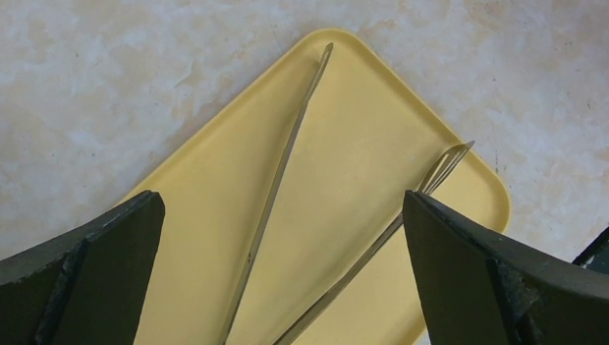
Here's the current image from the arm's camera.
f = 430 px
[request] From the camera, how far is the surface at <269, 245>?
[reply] about 32 centimeters
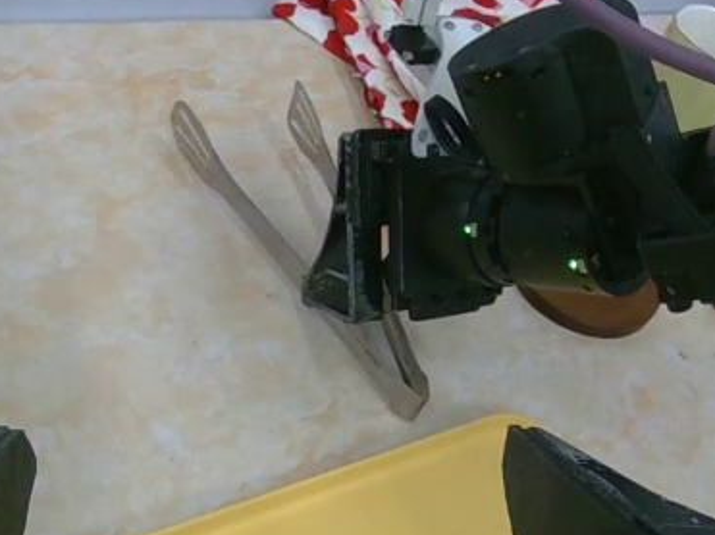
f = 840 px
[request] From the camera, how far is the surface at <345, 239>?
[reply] about 46 centimeters
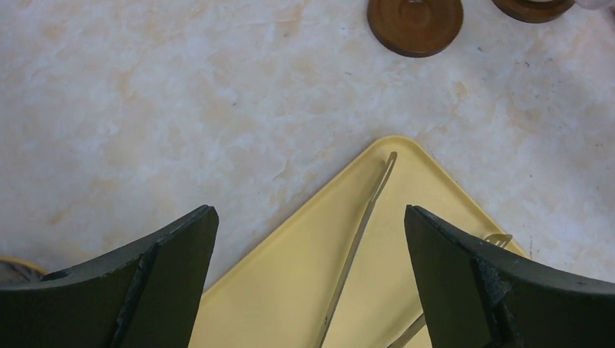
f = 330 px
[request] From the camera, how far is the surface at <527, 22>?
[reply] about 39 centimeters
